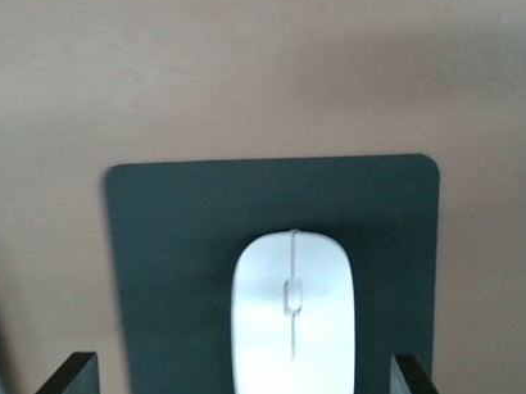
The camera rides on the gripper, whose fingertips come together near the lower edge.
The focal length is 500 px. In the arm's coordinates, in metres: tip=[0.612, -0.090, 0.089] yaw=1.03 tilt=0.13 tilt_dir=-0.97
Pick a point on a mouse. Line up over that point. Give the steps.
Mouse: at (293, 335)
Going straight down, the gripper lands at: (261, 297)
Offset right in the picture ≈ 0.014 m
Offset up in the picture ≈ -0.020 m
Picture right, in the arm's axes = (cos(yaw), sin(yaw)) = (cos(1.03), sin(1.03)) = (0.515, 0.857)
Picture up, in the arm's axes = (-sin(yaw), cos(yaw)) = (-0.857, 0.515)
Move = offset right · picture right + offset up · picture up = 0.014 · (0.515, 0.857) + (-0.020) · (-0.857, 0.515) = (0.024, 0.002) m
Goal = tip + move = (0.612, -0.090) + (0.024, 0.002) = (0.636, -0.088) m
Distance to move = √(0.024² + 0.002²) = 0.024 m
Already lined up (within 0.02 m)? 0.024 ≥ 0.02, so no
